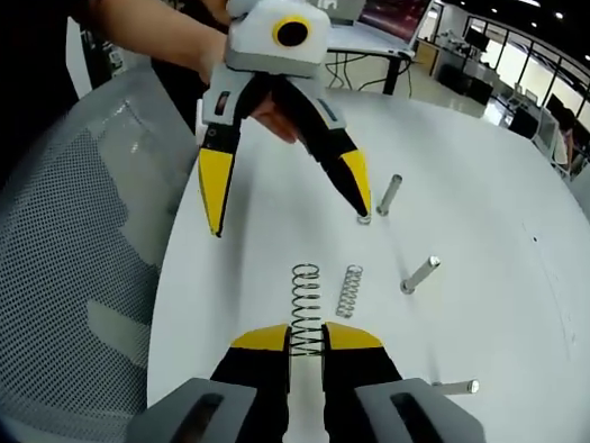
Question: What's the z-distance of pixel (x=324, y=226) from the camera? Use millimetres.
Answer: 266 millimetres

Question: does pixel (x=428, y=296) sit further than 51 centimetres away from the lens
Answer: no

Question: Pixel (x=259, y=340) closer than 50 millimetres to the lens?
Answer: no

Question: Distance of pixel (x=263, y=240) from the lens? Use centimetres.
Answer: 25.0 centimetres

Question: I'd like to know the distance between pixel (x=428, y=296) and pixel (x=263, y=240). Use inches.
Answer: 7.4 inches

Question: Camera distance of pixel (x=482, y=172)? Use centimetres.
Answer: 37.7 centimetres

